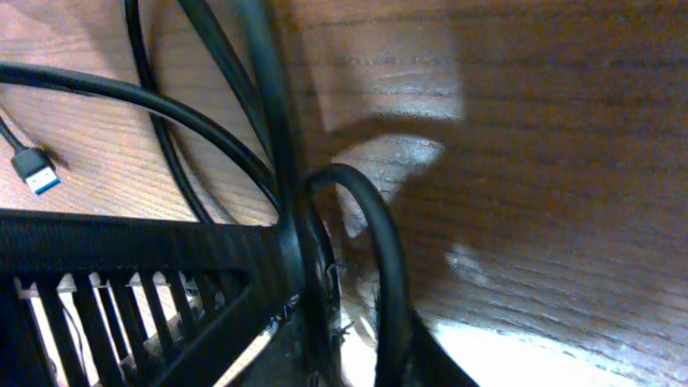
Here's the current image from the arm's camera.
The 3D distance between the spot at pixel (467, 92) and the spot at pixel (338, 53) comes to 3 centimetres.
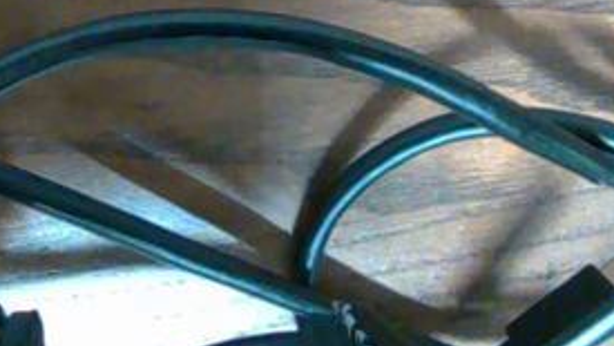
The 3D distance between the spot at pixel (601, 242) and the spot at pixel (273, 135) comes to 7 centimetres.
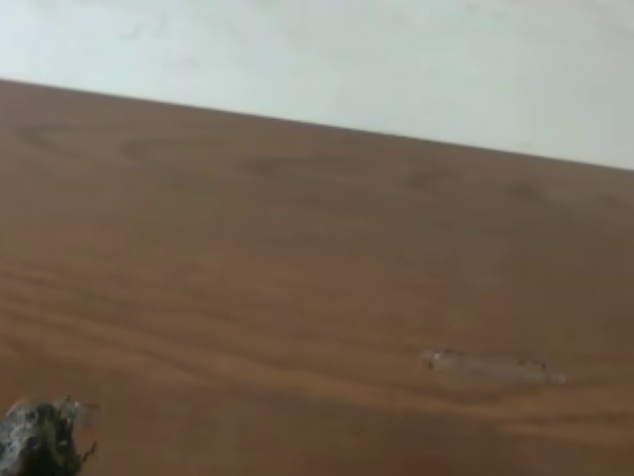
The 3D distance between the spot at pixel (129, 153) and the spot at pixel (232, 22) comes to 14 centimetres.
